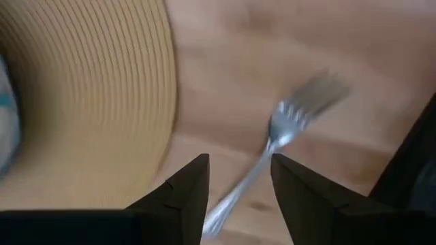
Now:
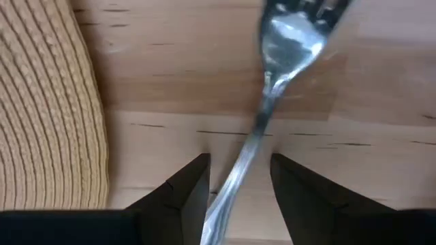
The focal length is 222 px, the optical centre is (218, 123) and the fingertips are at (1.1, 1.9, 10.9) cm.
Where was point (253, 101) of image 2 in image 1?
[260, 149]
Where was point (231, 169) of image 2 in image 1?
[238, 183]
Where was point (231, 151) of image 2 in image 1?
[240, 172]
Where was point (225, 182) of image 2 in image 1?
[232, 189]
